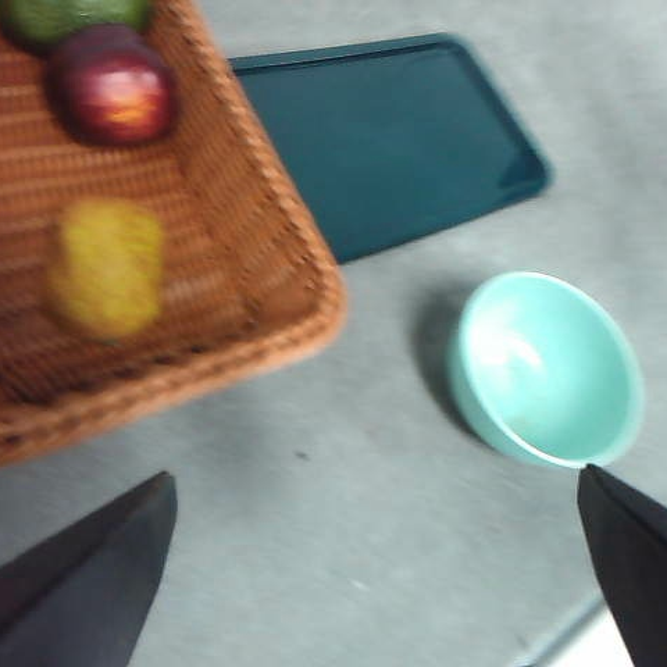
**Question:** Pick the bigger one in real life: the fruit seen at (106, 260) or the bowl seen at (546, 385).
**Answer:** The bowl

**Question:** is the apple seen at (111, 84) down or up from the fruit seen at (106, 260) in the photo? one word answer
**Answer:** Up

**Question:** Measured against the wicker basket seen at (253, 299), does the apple sit left or right in the frame?
**Answer:** Left

**Question:** Thinking about the fruit seen at (106, 260), would the bowl seen at (546, 385) need to go farther away from the camera or closer to the camera to end up in the same spot?
**Answer:** Closer

**Question:** With the wrist camera held in place, toward which side should the bowl seen at (546, 385) be moved to centre it horizontally in the image?
**Answer:** Left

**Question:** relative to the wicker basket seen at (253, 299), is the fruit seen at (106, 260) left or right in the picture?
**Answer:** Left

**Question:** Direction in the image for moving the bowl seen at (546, 385) to the apple? Answer up or down.
**Answer:** Up

